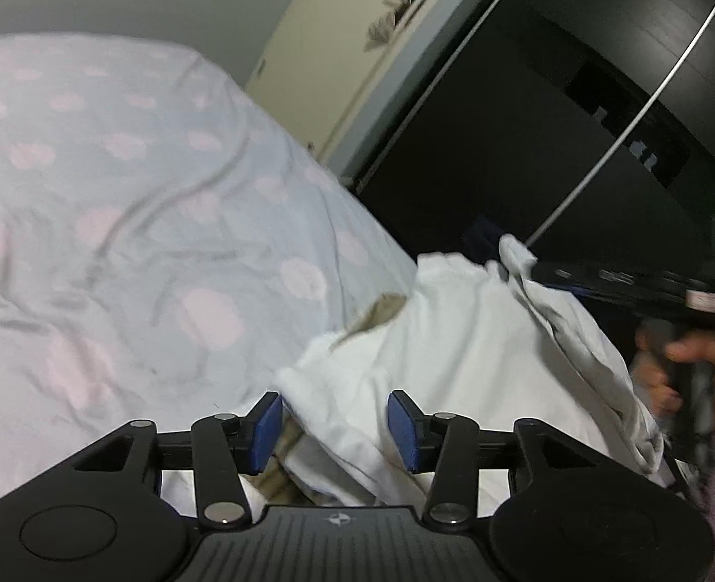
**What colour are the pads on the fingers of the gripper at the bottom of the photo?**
Dark blue

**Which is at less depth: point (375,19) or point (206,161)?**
Point (206,161)

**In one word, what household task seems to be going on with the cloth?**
Folding

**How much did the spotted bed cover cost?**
The photo can't tell us what the bed cover cost.

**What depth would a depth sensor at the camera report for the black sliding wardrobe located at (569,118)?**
125.2 cm

